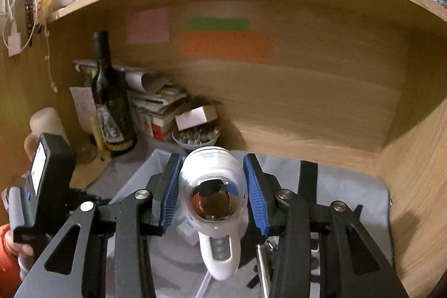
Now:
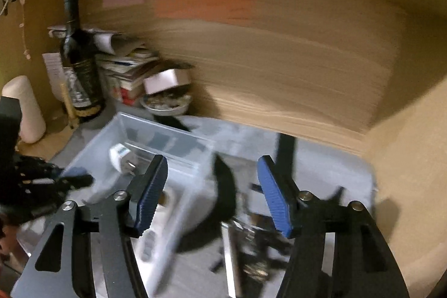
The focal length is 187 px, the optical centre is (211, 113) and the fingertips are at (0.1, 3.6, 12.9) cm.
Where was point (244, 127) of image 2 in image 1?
[270, 156]
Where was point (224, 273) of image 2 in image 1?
[259, 287]
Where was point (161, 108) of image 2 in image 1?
[192, 143]
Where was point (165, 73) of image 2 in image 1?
[195, 110]
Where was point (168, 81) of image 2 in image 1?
[198, 118]
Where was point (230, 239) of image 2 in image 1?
[263, 258]
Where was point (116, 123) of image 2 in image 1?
[153, 159]
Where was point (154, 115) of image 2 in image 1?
[185, 149]
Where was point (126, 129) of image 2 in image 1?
[161, 164]
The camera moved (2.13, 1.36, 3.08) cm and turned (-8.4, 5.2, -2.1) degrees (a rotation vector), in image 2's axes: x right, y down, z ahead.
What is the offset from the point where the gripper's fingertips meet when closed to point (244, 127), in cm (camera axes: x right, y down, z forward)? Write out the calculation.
Match in image 1: (270, 156)
Lens distortion: small
With the camera's turn undone = (270, 156) rotated by (8.4, -5.2, 2.1) degrees = (250, 129)
Disparity in x = 250 − 244 = 6 px, too small to triangulate
Depth by eye ≈ 38.0 cm
Right of the camera = (x − centre x) × depth / focal length = (244 − 211) × 38.0 / 187 = 6.7 cm
Down from the camera = (y − centre y) × depth / focal length = (127 − 113) × 38.0 / 187 = 2.8 cm
From the fingertips = (right, down, depth) − fingertips = (6.7, 2.8, 38.0) − (0.1, 3.6, 12.9) = (6.6, -0.8, 25.1) cm
If I closed now, would that point be between the fingertips? no
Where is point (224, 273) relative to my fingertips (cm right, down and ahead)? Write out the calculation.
Match in image 1: (259, 287)
Lens distortion: too large to triangulate
Depth by eye ≈ 16.1 cm
Right of the camera ≈ 1.5 cm
Down from the camera ≈ 18.9 cm
From the fingertips = (right, down, depth) − fingertips = (1.5, 18.9, 16.1) − (0.1, 3.6, 12.9) = (1.4, 15.3, 3.2) cm
If I closed now, would that point be between the fingertips? no
